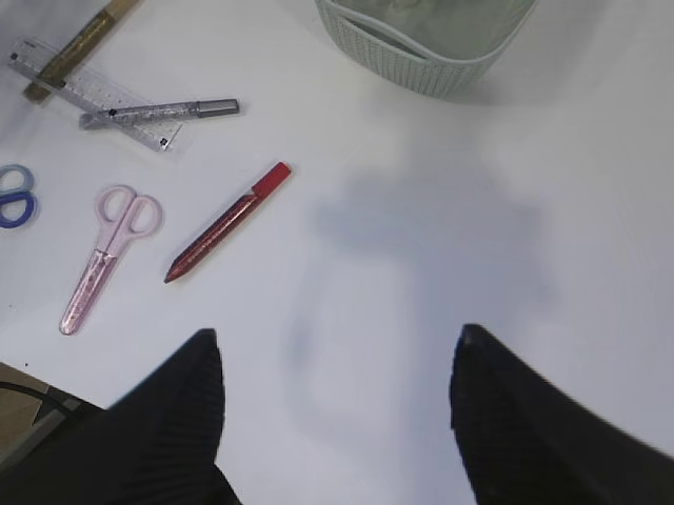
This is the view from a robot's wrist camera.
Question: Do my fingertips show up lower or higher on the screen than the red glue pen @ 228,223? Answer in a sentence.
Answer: The fingertips are lower in the photo.

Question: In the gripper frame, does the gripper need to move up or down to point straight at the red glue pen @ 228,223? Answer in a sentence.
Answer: For pointing at the red glue pen @ 228,223, the required vertical shift in the end effector's frame is down.

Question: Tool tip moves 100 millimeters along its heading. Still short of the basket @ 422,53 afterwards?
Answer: yes

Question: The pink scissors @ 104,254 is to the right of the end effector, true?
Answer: no

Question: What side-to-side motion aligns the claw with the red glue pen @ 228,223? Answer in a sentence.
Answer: The left-right offset of the red glue pen @ 228,223 with respect to the end effector is 7.8 centimeters to the left.

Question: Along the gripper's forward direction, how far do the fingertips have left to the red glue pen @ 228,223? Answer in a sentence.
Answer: The red glue pen @ 228,223 lies ahead of the gripper tips, along the gripper axis, by 27.4 centimeters.

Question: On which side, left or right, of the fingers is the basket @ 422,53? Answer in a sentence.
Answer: In this image, the basket @ 422,53 sits on the gripper's right.

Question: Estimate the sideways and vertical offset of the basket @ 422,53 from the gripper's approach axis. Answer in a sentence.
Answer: In the tool frame, pointing the fingers straight at the basket @ 422,53 calls for a shift of 6.2 centimeters to the right and 4.0 centimeters up.

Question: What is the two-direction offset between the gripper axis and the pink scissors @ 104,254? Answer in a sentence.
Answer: The alignment correction needed for the pink scissors @ 104,254 in the tool frame is 17.8 centimeters to the left and 11.4 centimeters down.

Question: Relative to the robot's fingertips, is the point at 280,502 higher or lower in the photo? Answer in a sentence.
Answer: In the photo, the point at 280,502 appears lower than the robot's fingertips.

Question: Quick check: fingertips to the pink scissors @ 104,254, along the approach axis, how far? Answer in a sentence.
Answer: Counting only the direction the gripper points, the pink scissors @ 104,254 is ahead of the jaw tips by 27.4 centimeters.

